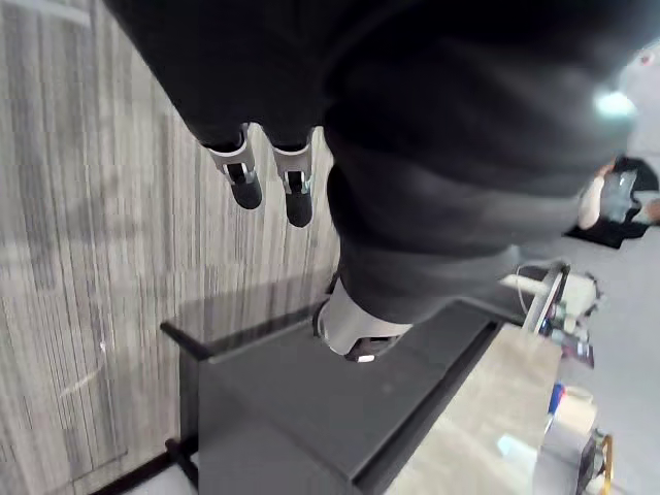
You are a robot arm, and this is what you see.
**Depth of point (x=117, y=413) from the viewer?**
79.3 centimeters

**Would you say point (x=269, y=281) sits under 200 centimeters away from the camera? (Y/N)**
Y

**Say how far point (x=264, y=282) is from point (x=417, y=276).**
101.4 centimeters

